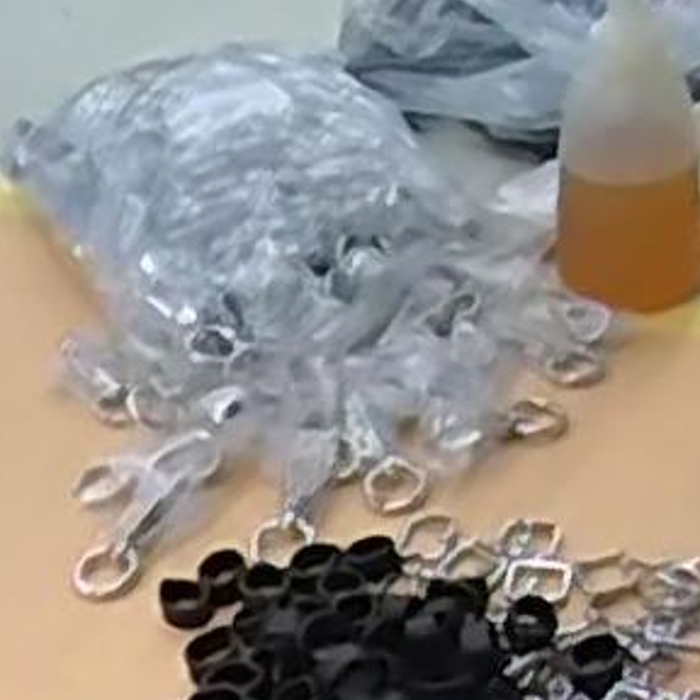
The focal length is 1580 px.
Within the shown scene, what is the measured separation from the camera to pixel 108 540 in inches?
22.90

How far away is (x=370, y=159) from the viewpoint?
0.664m

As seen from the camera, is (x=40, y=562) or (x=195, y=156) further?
(x=195, y=156)

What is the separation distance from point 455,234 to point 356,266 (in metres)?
0.051

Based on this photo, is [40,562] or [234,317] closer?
[40,562]

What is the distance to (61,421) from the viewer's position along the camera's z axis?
2.124ft

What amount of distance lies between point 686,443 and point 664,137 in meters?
0.131

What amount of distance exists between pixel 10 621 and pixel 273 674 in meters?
0.115

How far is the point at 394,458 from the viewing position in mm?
592

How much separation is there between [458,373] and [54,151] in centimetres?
25.2

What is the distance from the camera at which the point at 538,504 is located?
572 millimetres

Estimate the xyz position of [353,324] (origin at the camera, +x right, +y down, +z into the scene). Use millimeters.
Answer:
(2, -10, 642)

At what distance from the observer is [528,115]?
0.739 m

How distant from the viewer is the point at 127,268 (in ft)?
2.195

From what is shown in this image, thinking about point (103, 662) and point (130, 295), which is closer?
point (103, 662)

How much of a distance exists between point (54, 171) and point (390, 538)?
0.275 m

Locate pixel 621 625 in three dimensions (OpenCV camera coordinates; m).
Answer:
(0.088, 0.090, 0.509)

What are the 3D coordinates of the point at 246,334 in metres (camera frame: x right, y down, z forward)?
(-0.042, -0.007, 0.659)

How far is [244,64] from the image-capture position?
0.747 m

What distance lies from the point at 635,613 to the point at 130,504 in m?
0.191

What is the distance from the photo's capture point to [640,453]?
596mm
